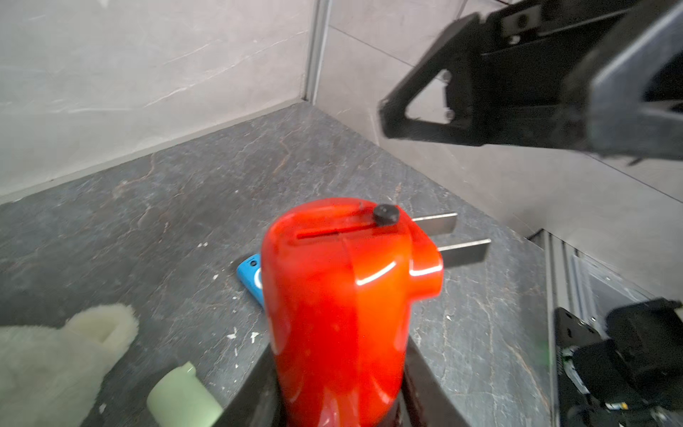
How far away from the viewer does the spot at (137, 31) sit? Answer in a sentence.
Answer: From the viewpoint of this photo, the spot at (137, 31) is 36.0 cm away.
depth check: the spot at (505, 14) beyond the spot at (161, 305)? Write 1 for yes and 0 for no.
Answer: 0
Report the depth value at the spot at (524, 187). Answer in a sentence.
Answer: The distance from the camera to the spot at (524, 187) is 56.8 cm.
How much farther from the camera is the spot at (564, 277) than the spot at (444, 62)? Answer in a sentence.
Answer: The difference in camera distance, the spot at (564, 277) minus the spot at (444, 62), is 36.2 cm.
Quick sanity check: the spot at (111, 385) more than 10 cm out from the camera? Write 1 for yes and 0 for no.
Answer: 1
